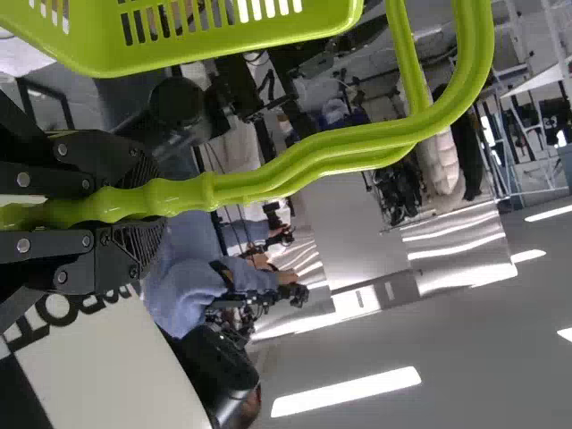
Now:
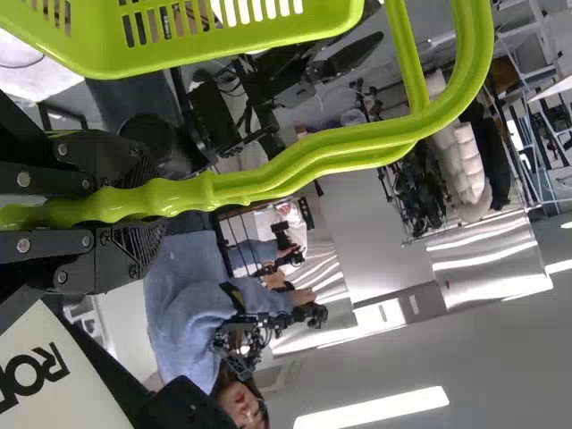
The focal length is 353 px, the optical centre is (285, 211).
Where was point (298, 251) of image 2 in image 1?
[289, 231]
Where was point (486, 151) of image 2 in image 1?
[461, 143]
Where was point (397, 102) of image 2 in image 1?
[379, 93]
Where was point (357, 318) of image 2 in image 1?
[334, 304]
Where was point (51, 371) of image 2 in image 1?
[116, 291]
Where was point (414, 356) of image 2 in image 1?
[388, 340]
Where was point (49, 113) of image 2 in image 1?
[29, 90]
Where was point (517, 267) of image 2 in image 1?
[486, 256]
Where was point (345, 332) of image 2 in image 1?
[323, 317]
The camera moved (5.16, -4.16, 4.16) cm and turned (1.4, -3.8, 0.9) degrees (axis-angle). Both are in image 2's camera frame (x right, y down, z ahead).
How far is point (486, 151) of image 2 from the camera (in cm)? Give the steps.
Same point in image 1: (461, 143)
Lens distortion: small
Without the rotation = (461, 143) rotated by (-1.4, 3.8, -0.9) degrees = (489, 147)
Parallax in y = 147 − 151 = -4 px, too small to triangulate
Estimated depth ≈ 296.7 cm
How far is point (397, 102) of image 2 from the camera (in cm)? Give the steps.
Same point in image 1: (379, 93)
Lens distortion: small
Without the rotation = (379, 93) rotated by (-1.4, 3.8, -0.9) degrees = (402, 99)
Parallax in x = 402 − 397 = 5 px, too small to triangulate
Estimated depth ≈ 353.4 cm
